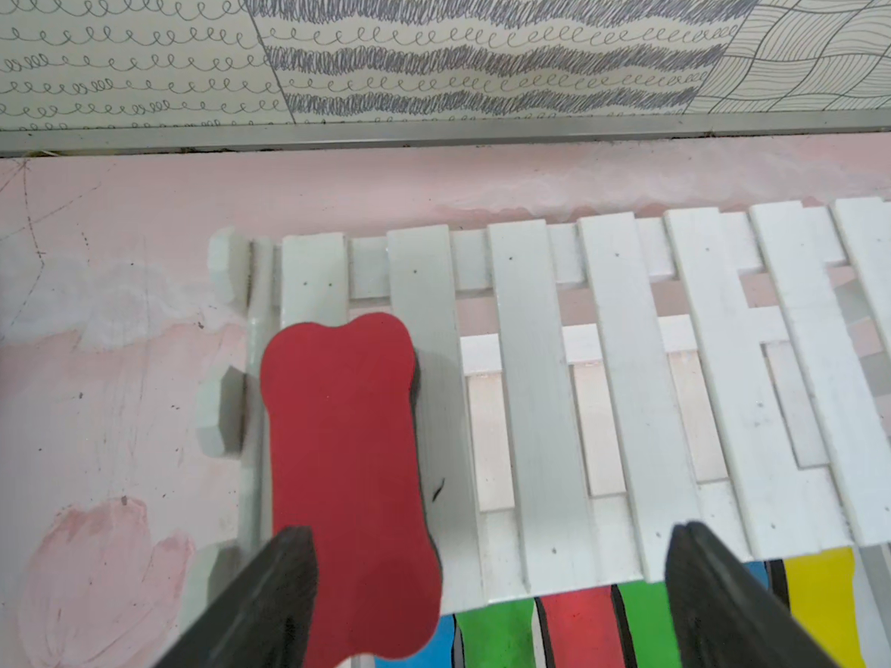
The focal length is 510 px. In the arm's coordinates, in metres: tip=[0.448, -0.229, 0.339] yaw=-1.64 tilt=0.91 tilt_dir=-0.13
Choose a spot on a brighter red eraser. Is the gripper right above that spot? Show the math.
Brighter red eraser: at (337, 376)
Going straight down, the gripper lands at: (480, 544)
Error right in the picture ≈ -0.036 m
Error up in the picture ≈ 0.035 m
Picture right, in the arm's axes = (cos(yaw), sin(yaw)) = (cos(-1.64), sin(-1.64)) = (-0.069, -0.998)
Picture up, in the arm's axes = (-sin(yaw), cos(yaw)) = (0.998, -0.069)
Move = error right · picture right + error up · picture up = -0.036 · (-0.069, -0.998) + 0.035 · (0.998, -0.069) = (0.037, 0.034) m
Target = tip + move = (0.448, -0.229) + (0.037, 0.034) = (0.485, -0.195) m
Distance to move = √(0.037² + 0.034²) = 0.050 m
Lined up (within 0.02 m)? 0.050 ≥ 0.02, so no
